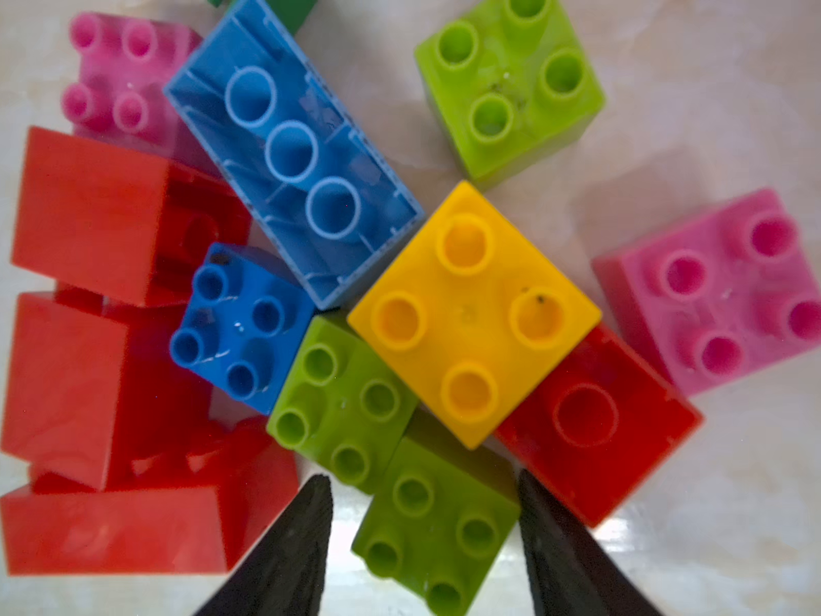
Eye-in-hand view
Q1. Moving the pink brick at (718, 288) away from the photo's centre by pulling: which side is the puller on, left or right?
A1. right

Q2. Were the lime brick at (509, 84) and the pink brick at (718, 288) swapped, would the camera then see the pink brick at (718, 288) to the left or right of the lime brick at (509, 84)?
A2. left

